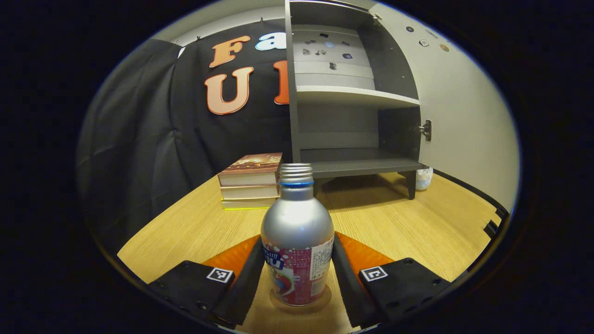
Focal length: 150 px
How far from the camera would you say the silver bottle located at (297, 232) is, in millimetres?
About 94 millimetres

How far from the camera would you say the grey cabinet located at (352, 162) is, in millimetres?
About 358 millimetres

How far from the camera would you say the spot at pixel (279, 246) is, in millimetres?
About 94 millimetres

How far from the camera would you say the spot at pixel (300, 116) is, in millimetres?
About 539 millimetres

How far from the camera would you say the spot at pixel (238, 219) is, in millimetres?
About 354 millimetres

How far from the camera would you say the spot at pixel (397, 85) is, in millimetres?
About 350 millimetres

